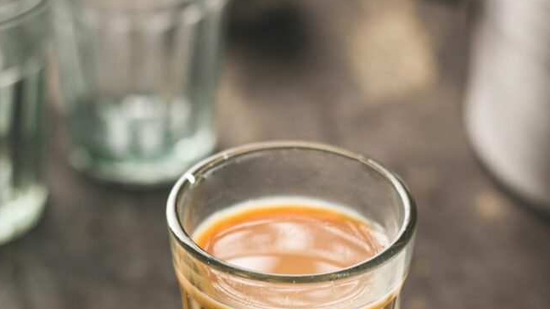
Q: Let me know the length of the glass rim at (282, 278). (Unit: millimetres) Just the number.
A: 64
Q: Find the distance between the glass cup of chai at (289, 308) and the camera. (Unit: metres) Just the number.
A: 0.435
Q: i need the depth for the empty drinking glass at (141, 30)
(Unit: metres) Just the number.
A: 0.618
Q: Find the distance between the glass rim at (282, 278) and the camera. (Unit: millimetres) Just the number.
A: 424
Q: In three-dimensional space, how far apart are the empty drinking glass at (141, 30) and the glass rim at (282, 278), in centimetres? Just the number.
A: 21.9
